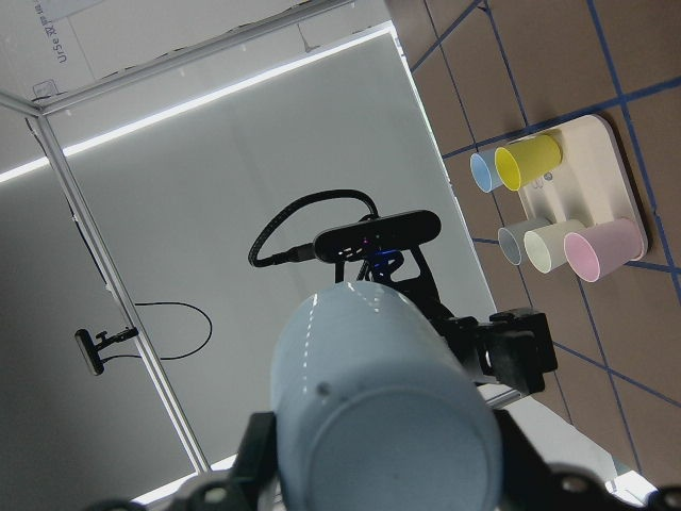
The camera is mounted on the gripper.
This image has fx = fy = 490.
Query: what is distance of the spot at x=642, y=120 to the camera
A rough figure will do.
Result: Estimated at 61 cm.
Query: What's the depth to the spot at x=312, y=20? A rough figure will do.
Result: Estimated at 129 cm.
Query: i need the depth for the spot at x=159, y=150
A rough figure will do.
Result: The spot at x=159, y=150 sits about 214 cm away.
